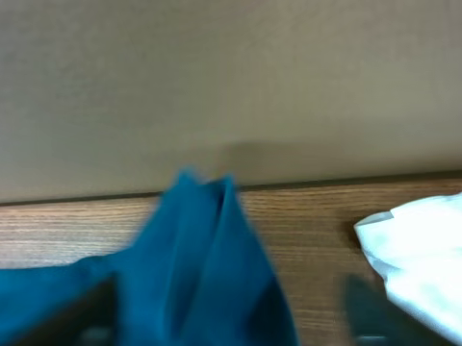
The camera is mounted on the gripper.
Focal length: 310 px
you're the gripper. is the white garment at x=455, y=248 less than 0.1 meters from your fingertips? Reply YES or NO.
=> NO
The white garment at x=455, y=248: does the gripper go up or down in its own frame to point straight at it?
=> down
